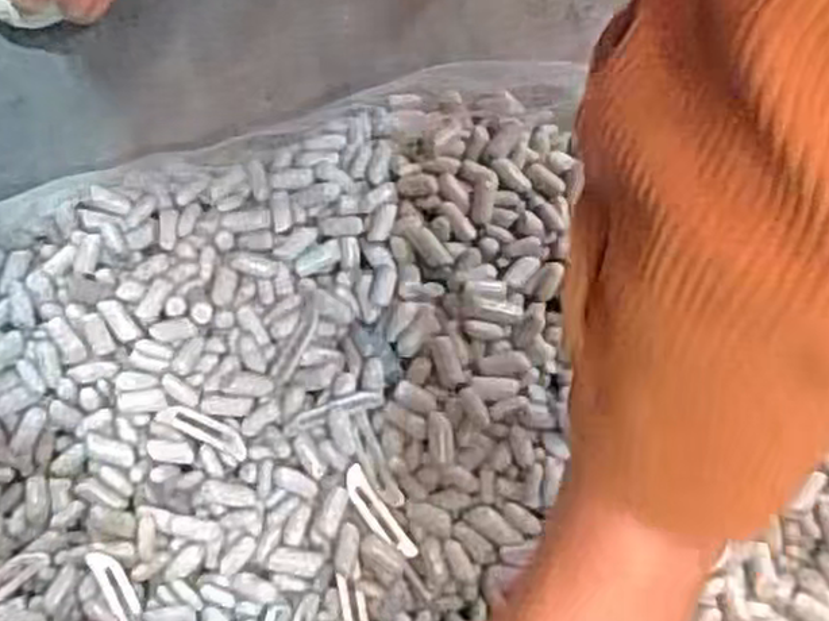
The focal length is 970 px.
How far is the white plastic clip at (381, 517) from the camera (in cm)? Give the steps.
Edges: (348, 468), (410, 559)
Real span ~ 4.2 cm
Span in pixels = sqrt((410 - 348)**2 + (559 - 468)**2) = 110 px
Distance from the camera = focal length * real span / span in pixels = 970 * 4.2 / 110 = 37.0 cm
